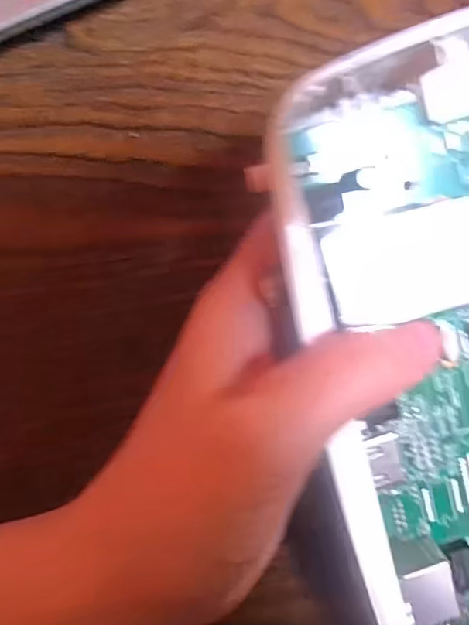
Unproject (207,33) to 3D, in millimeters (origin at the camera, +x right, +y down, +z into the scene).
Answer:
(-9, -93, 185)

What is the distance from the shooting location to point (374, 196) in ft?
0.45

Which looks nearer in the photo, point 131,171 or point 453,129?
point 453,129

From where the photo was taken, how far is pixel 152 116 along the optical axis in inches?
7.32

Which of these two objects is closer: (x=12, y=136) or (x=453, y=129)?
(x=453, y=129)

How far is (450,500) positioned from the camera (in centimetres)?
15.8

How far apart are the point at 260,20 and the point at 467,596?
191 millimetres

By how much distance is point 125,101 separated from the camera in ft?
0.61

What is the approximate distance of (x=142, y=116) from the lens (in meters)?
0.19

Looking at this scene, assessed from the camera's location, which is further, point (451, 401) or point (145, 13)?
point (145, 13)

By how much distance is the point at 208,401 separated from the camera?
0.12m

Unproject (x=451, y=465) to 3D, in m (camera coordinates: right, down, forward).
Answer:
(0.061, 0.043, 0.156)

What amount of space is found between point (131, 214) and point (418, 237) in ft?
0.32

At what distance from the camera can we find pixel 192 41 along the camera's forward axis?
185 millimetres

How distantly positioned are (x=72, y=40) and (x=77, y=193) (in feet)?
0.17

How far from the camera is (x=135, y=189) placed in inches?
7.41

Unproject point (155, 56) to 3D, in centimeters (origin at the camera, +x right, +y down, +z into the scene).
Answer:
(-2.6, -8.6, 18.6)

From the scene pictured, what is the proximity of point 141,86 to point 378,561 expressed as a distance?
159 millimetres

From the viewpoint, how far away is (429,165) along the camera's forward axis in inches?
5.46

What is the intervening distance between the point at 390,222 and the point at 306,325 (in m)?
0.04

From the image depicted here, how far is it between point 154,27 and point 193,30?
0.043ft
